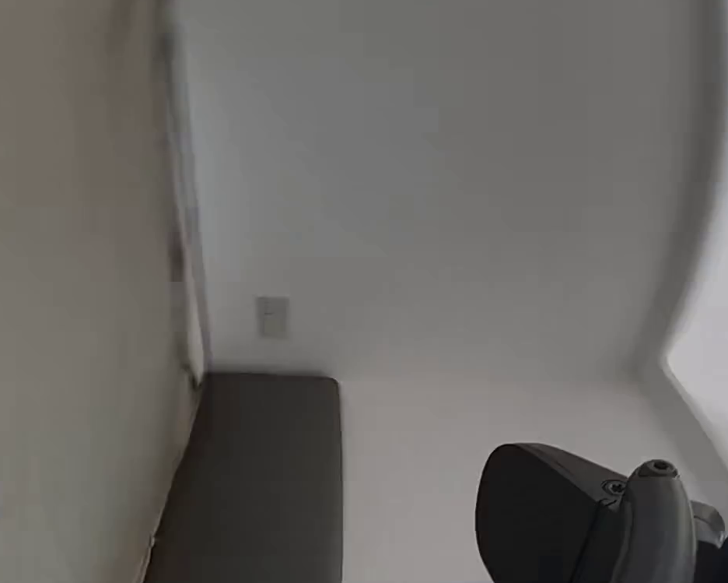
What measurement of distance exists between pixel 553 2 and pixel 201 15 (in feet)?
3.474

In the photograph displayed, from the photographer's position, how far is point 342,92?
1.177 m

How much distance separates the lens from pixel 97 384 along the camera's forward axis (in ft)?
2.453

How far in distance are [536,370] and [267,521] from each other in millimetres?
1100

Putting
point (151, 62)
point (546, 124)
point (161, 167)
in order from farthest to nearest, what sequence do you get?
point (546, 124) → point (161, 167) → point (151, 62)

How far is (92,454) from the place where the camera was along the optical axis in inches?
29.58

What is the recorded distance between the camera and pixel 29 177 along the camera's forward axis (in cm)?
43.2

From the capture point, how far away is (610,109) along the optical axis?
1.244 meters

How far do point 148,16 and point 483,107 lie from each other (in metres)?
0.947

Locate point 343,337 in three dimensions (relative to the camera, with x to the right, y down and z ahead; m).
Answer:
(-0.068, 0.160, 1.548)

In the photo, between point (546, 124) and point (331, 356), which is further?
point (331, 356)

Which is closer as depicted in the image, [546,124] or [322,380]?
[546,124]

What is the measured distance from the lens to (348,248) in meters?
1.400

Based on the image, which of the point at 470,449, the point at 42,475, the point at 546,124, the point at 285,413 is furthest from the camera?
the point at 470,449

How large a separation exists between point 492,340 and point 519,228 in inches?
16.25

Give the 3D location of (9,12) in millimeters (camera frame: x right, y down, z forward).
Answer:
(-376, -309, 306)

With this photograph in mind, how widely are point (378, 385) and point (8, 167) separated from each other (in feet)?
4.694

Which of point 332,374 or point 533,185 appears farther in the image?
point 332,374

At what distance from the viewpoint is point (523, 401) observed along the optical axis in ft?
5.607

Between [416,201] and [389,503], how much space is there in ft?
4.428

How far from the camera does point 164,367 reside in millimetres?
1196

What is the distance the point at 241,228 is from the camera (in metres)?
1.350

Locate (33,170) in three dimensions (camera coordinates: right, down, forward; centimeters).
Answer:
(-41.7, -14.9, 43.6)
